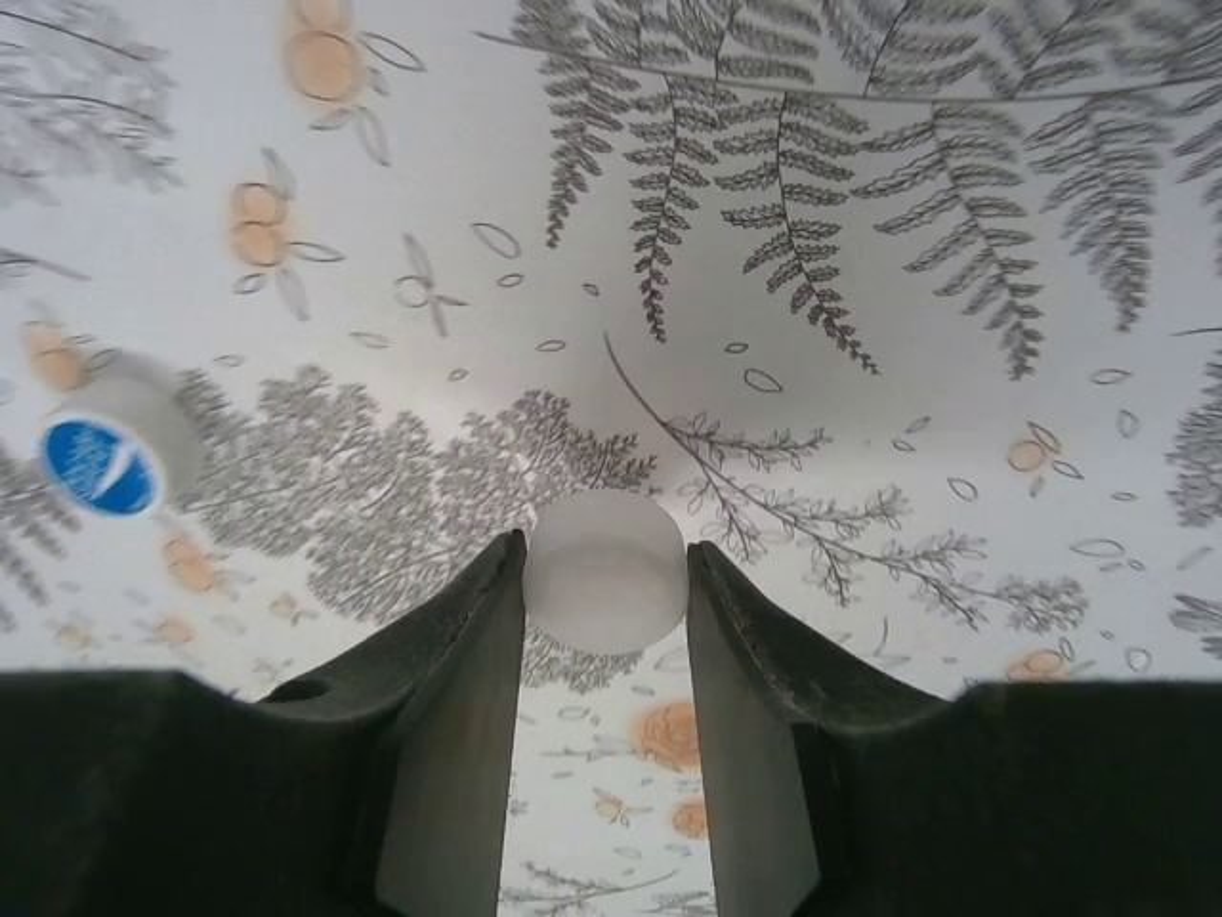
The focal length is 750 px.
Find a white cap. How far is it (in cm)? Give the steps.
Position in the image: (608, 568)
Edge pixels: (605, 490), (605, 656)
Size in the image = 656 − 490 = 166 px
True size ≈ 3.2 cm
Distance = focal length × true size / size in the image = 750 × 3.2 / 166 = 14.5 cm
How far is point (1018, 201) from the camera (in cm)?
13.2
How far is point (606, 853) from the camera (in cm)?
24.4
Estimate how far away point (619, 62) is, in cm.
12.6
